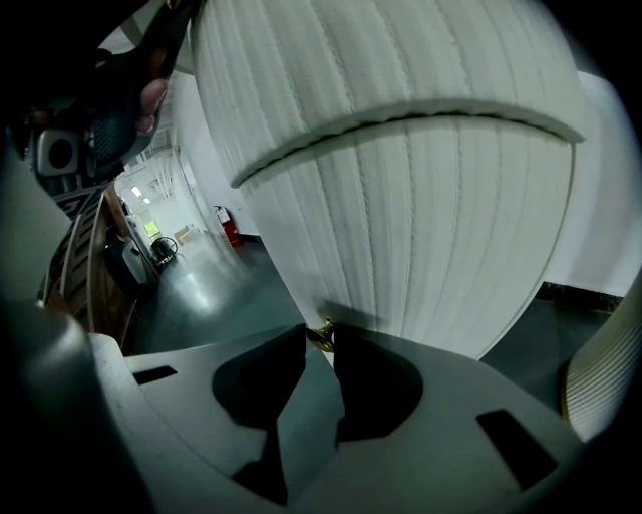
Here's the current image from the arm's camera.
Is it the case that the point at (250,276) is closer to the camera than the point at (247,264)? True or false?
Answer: true
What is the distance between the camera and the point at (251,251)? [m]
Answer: 1.401 metres
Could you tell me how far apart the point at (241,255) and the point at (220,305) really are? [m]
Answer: 0.670 metres
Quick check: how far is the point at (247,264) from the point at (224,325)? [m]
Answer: 0.598 metres
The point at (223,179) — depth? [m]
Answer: 1.279 metres
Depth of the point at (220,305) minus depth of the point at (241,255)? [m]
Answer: -0.578 metres
